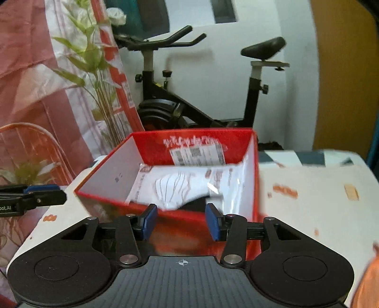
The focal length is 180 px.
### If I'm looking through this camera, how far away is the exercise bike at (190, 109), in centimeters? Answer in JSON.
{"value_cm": 97.2}

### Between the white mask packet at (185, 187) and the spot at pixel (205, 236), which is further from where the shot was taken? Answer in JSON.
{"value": "white mask packet at (185, 187)"}

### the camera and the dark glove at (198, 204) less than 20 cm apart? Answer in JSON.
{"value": false}

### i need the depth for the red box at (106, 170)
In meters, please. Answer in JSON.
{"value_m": 0.368}

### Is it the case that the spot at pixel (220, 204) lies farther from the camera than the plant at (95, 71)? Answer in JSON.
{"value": false}

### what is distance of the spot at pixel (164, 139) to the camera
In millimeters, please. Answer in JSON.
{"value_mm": 425}

